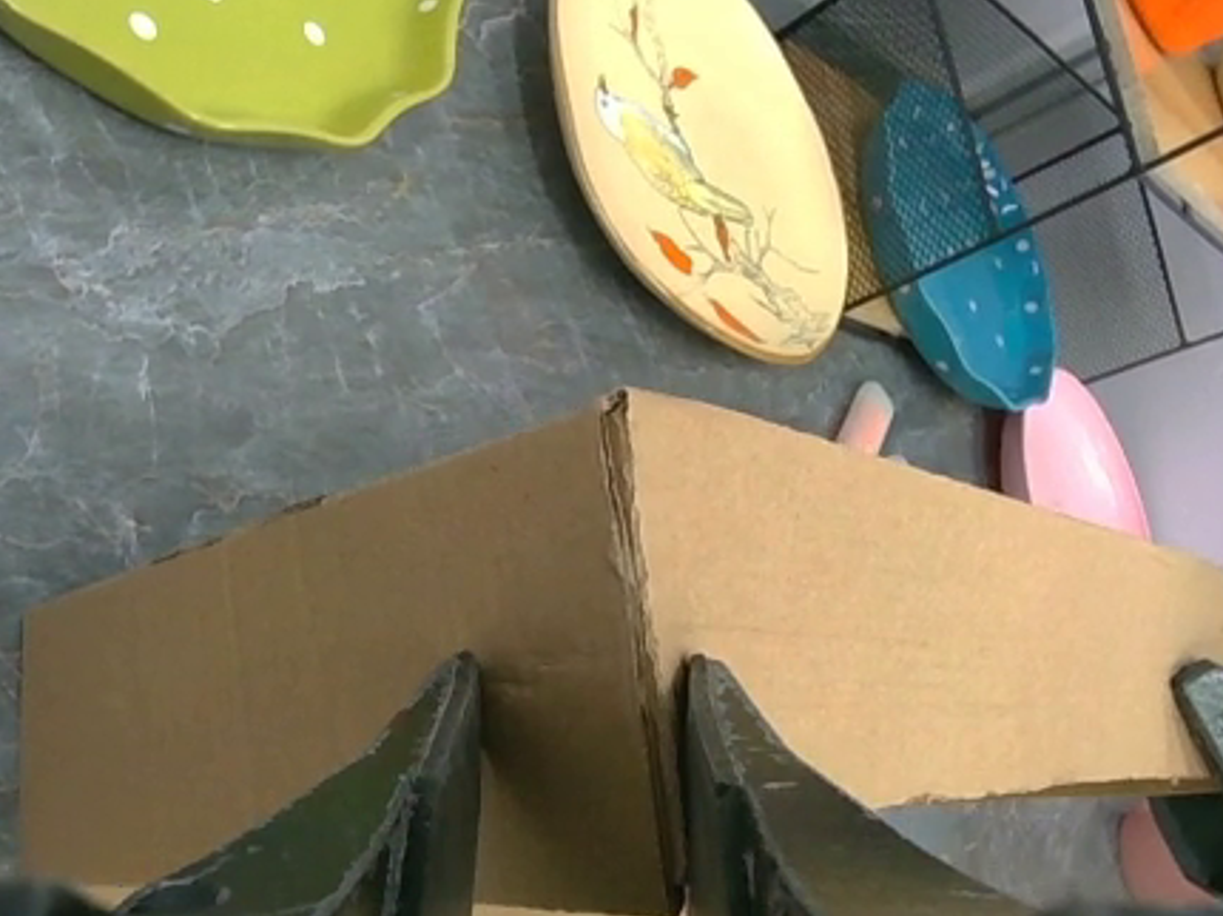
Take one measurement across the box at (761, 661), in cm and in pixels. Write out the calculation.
True size ≈ 26.8 cm
Edges: (31, 617), (1167, 686)
Size in the image = √((1167 − 31)² + (686 − 617)²) = 1138 px
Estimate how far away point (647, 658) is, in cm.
13.5
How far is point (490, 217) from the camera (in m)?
0.399
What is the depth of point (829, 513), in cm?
17.1
